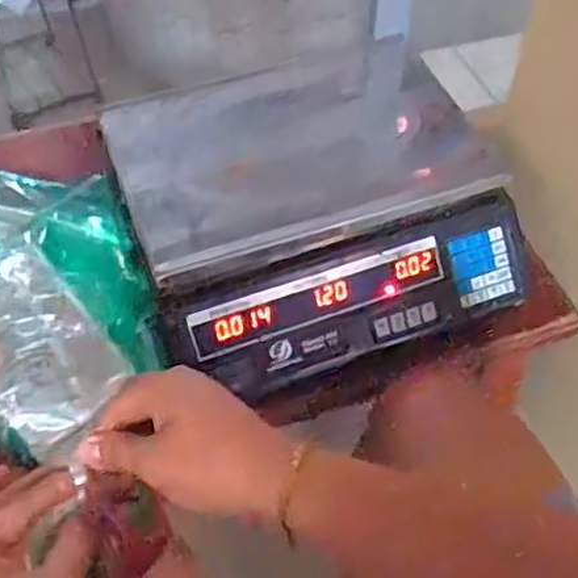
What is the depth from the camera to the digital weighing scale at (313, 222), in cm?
71.8
